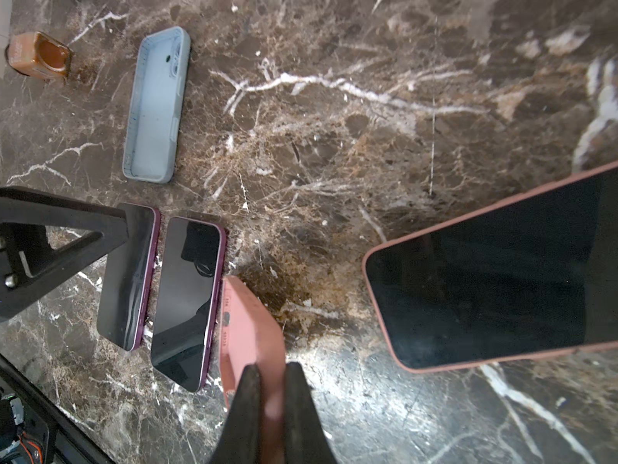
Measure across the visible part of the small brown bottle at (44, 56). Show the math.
Physical size ≈ 8.9 cm
Edges: (8, 46), (69, 63)
Size in pixels = √((69 - 8)² + (63 - 46)²) = 63 px
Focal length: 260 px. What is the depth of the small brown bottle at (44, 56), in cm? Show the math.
Depth = focal length · physical size / size in pixels = 260 · 8.9 / 63 = 36.7 cm
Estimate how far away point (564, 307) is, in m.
0.128
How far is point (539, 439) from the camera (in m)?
0.136
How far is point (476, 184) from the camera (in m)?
0.155
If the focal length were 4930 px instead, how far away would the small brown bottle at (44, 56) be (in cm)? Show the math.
Depth = focal length · physical size / size in pixels = 4930 · 8.9 / 63 = 696.5 cm
